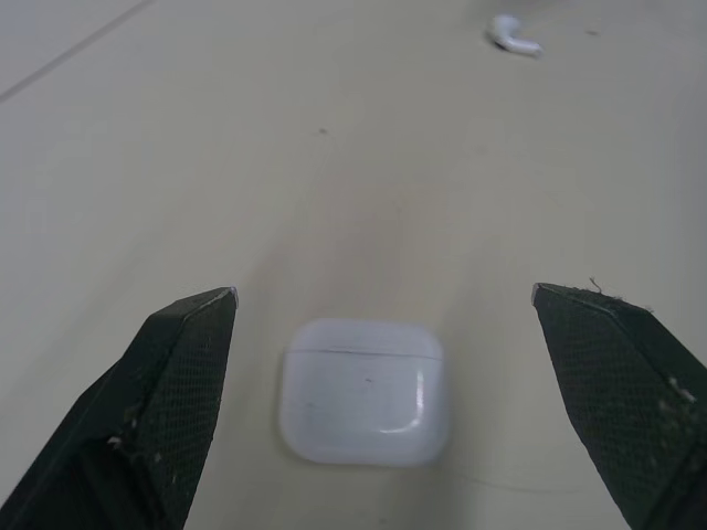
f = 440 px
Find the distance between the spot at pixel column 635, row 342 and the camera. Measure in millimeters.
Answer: 66 mm
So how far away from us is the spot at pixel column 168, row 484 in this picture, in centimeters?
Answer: 6.5 cm
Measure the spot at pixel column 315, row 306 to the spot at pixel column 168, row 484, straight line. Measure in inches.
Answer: 3.6 in
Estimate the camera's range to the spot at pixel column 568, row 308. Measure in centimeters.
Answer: 8.7 cm
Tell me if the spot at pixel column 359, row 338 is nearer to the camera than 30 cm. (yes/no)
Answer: yes
